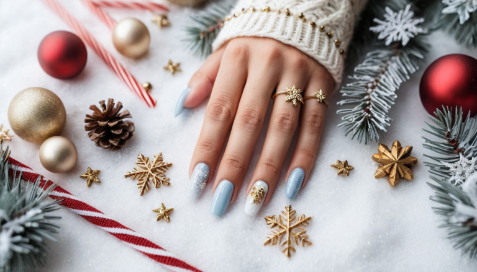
Find the distance between the white snowflake ornament at (398, 26) and the camera. In millimetres, please. Number only.
=> 331
Find the distance between the matte gold ornament ball at (36, 114) and the camera. In millimetres, please. Number only.
=> 298
Find the distance between the gold star ornament at (394, 162) and the camera. In millimetres, please. Number only.
=> 303
Find the distance between the pine cone at (109, 126) and the camera. In millimetres, please. Number only.
=> 305
